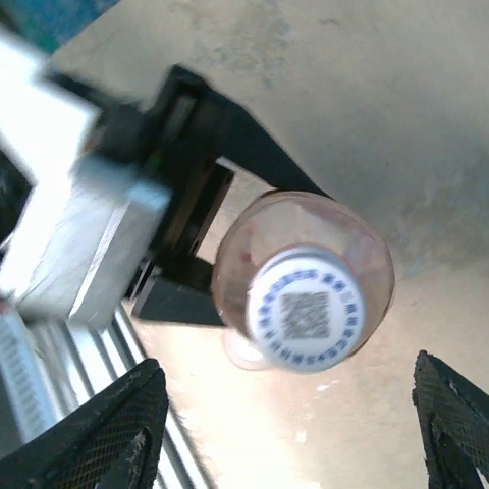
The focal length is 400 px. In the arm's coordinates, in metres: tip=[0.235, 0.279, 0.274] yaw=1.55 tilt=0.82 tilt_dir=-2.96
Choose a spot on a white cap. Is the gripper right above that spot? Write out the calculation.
White cap: at (304, 311)
Going straight down, the gripper lands at: (292, 378)
Gap right in the picture ≈ 0.004 m
Gap up in the picture ≈ 0.016 m
Picture right, in the arm's axes = (cos(yaw), sin(yaw)) = (cos(1.55), sin(1.55)) = (0.021, 1.000)
Picture up, in the arm's axes = (-sin(yaw), cos(yaw)) = (-1.000, 0.021)
Move = gap right * picture right + gap up * picture up = 0.004 * (0.021, 1.000) + 0.016 * (-1.000, 0.021) = (-0.016, 0.004) m
Goal = tip + move = (0.235, 0.279) + (-0.016, 0.004) = (0.219, 0.283) m
Distance to move = sqrt((-0.016)^2 + 0.004^2) = 0.016 m
Lined up (within 0.02 m)? 0.016 < 0.02, so yes
